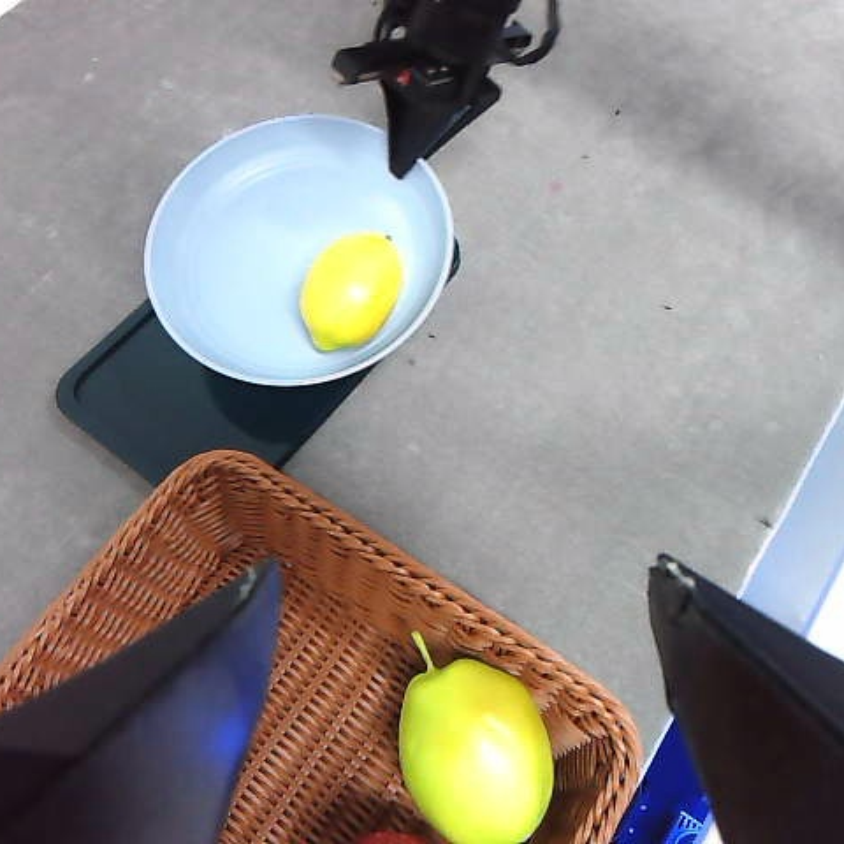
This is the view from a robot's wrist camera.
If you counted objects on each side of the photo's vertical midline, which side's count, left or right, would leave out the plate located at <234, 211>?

right

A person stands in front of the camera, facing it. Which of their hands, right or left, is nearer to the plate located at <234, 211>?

right

